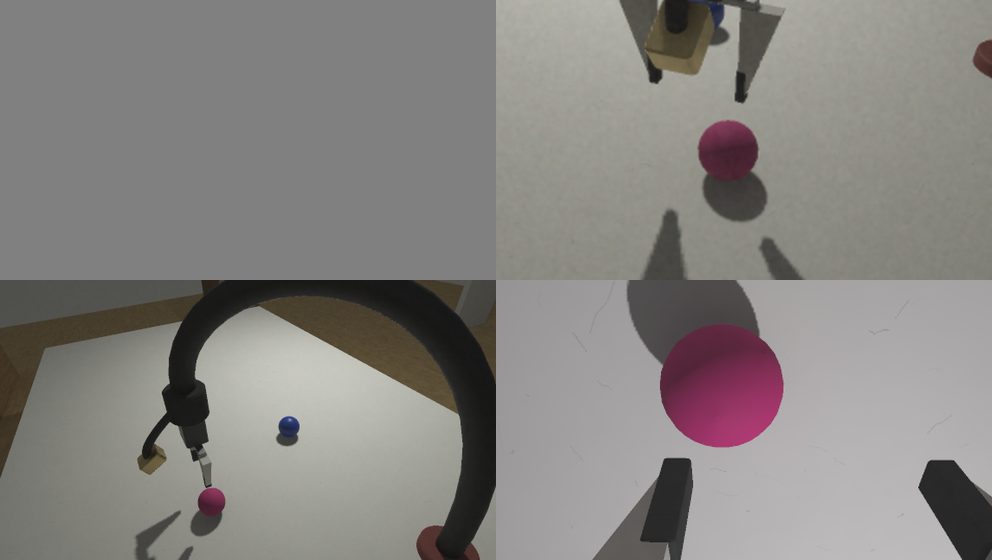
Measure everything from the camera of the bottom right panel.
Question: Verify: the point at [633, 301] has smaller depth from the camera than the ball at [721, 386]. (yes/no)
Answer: No

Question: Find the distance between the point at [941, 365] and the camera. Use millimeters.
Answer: ~184 millimeters

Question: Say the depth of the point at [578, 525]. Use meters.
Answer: ~0.252 meters

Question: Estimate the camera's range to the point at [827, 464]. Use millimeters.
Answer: ~221 millimeters

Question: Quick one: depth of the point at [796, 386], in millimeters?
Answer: ~191 millimeters

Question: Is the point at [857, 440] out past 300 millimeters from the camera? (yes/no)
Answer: No

